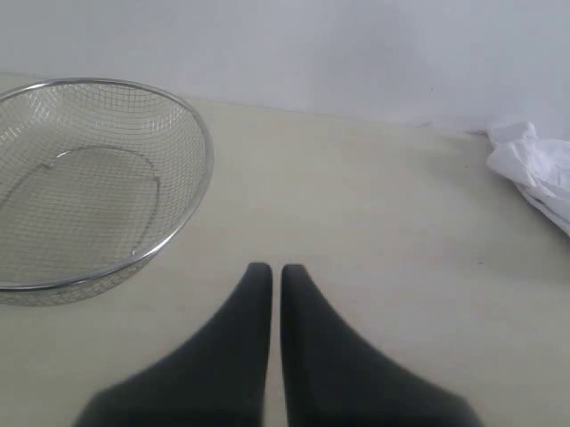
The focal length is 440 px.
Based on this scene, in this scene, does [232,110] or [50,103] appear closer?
[50,103]

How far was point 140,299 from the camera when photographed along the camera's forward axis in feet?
1.116

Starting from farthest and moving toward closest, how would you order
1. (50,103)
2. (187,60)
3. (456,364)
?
1. (187,60)
2. (50,103)
3. (456,364)

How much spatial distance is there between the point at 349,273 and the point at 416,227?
4.82 inches

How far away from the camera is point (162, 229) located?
0.408 metres

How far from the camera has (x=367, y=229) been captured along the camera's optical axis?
0.464 m

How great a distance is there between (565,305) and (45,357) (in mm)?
443

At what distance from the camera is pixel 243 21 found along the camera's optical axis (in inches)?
23.20

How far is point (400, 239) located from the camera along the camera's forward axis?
459mm

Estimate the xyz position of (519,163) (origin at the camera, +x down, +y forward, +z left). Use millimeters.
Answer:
(-40, 582, -311)

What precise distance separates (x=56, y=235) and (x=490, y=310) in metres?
0.387

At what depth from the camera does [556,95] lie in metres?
0.694

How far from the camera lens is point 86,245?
0.376 meters

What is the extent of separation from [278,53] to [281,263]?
34.5 centimetres

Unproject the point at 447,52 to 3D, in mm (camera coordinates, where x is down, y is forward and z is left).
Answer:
(-203, 635, -236)

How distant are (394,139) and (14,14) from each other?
21.46 inches

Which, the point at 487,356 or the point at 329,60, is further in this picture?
the point at 329,60

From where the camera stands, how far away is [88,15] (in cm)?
57.4

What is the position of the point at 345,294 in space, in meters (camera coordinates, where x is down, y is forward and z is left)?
(0.088, 0.380, -0.054)

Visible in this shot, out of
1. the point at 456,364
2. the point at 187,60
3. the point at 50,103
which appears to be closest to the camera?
the point at 456,364

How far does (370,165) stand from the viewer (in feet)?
1.922

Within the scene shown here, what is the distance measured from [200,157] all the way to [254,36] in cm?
25.5

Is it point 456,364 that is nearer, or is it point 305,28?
point 456,364
